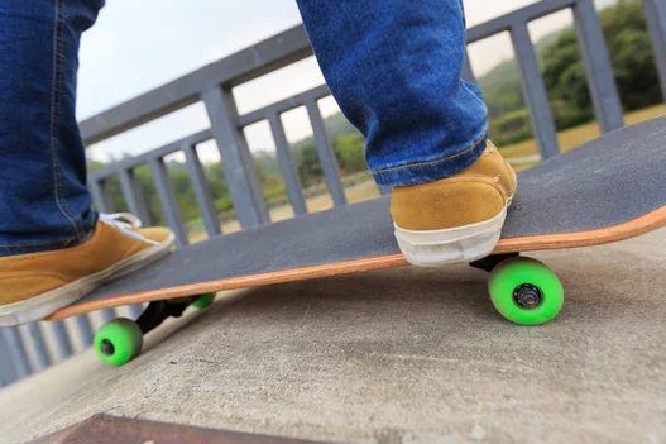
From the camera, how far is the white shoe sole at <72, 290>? 60.0cm.
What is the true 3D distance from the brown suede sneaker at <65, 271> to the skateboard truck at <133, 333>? 12.3cm.
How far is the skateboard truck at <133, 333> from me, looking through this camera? 60.4cm.
